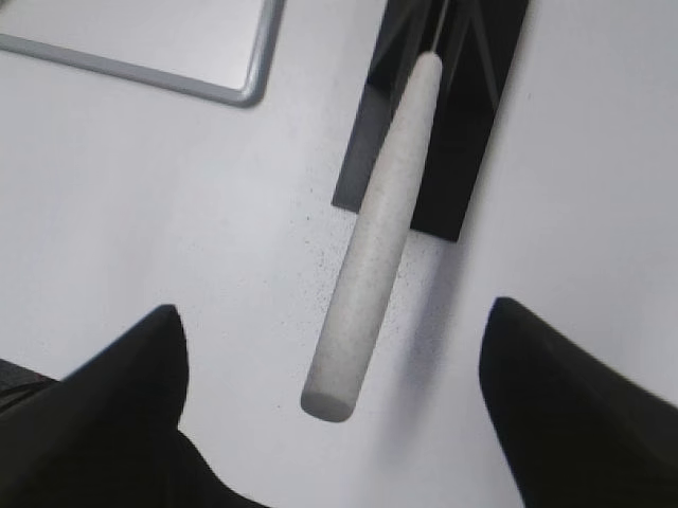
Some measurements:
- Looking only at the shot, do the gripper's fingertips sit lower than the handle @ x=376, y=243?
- Yes.
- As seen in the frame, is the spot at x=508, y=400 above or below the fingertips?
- In the frame, the spot at x=508, y=400 is below the fingertips.
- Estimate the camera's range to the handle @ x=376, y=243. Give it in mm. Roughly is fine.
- The depth is 171mm.
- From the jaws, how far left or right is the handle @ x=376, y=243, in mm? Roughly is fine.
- Just about 14mm to the right.
